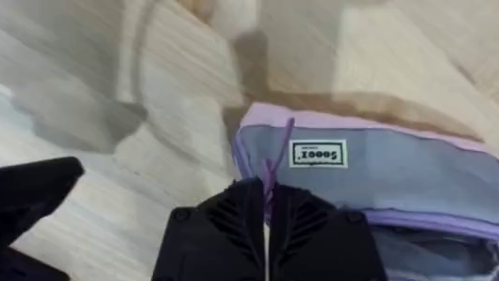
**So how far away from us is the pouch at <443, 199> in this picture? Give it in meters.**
0.224 meters.

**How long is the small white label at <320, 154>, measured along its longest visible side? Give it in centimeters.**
3.9 centimeters.

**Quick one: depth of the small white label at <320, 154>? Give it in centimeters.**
22.8 centimeters.

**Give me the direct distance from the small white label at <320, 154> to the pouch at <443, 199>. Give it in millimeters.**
85 millimeters.

